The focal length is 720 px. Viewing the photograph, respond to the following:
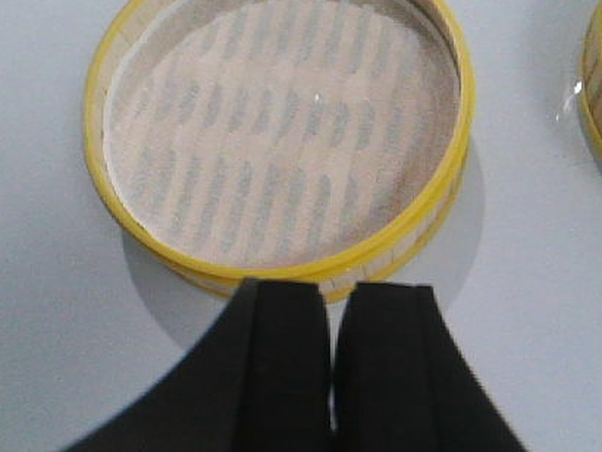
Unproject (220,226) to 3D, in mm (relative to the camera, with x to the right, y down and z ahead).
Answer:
(-46, 0, 419)

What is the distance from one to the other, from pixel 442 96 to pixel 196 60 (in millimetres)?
161

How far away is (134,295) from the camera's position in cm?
43.7

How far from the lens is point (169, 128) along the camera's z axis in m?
0.449

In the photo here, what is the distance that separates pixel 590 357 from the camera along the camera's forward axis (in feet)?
1.266

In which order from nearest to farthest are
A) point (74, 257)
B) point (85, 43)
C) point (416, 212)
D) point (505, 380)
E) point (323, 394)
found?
point (323, 394), point (416, 212), point (505, 380), point (74, 257), point (85, 43)

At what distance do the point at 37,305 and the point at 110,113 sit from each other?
0.399 feet

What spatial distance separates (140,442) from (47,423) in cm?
37.0

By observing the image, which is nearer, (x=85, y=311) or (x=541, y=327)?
(x=541, y=327)

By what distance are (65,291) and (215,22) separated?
0.192 metres

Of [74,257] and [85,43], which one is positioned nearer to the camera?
[74,257]

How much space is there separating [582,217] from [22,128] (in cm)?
35.9

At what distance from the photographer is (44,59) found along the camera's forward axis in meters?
0.500

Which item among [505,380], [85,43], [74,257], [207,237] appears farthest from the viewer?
[85,43]

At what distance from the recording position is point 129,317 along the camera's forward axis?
432 millimetres

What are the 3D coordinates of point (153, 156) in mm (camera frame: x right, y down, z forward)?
(-90, -43, 441)

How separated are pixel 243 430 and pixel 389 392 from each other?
0.019 meters

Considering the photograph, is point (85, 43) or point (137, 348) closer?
point (137, 348)

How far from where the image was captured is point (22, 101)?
0.491 m

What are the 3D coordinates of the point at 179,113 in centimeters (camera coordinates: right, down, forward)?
(-7.6, -7.1, 45.2)

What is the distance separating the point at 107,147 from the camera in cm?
42.7

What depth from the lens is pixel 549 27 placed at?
455 millimetres

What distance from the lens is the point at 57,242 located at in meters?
0.454
